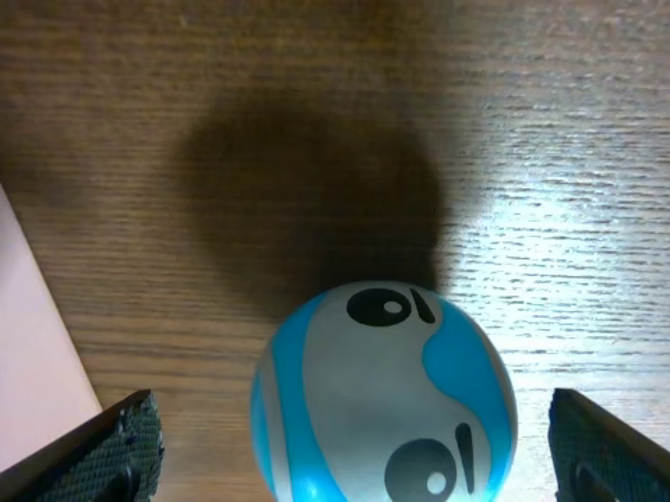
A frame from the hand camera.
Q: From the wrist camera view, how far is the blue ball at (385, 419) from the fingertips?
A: 2.0cm.
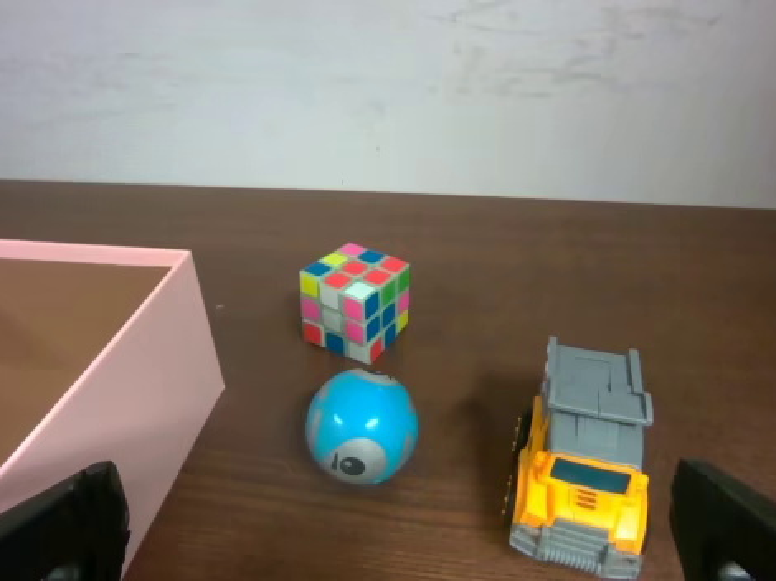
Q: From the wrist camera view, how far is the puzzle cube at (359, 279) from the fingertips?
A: 26.6cm.
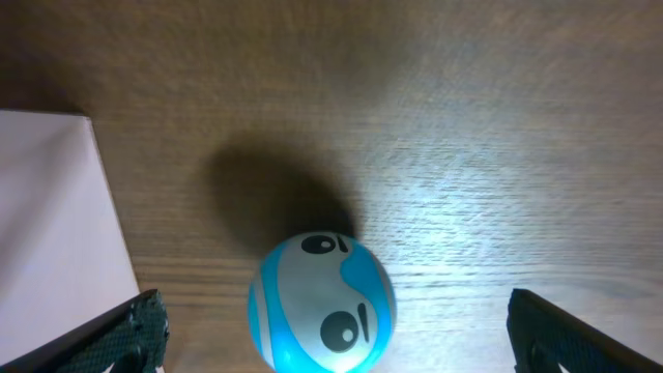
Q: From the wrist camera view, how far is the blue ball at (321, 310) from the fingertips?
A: 1.6cm.
